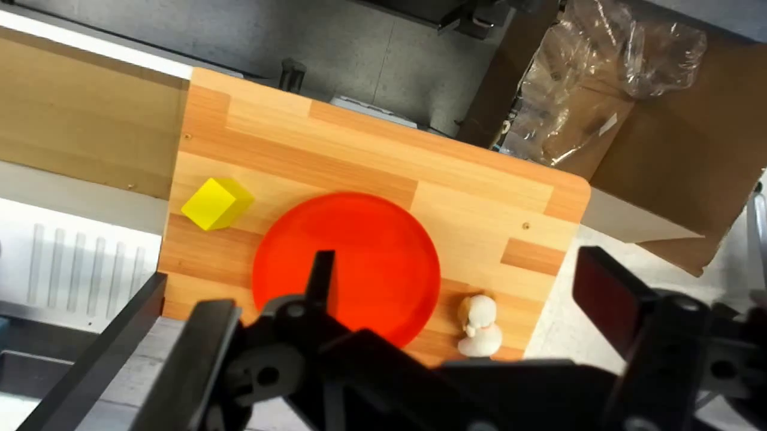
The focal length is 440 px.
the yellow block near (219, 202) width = 51 millimetres
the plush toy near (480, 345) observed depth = 457 millimetres
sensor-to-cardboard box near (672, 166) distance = 808 millimetres
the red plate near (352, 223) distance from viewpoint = 434 millimetres
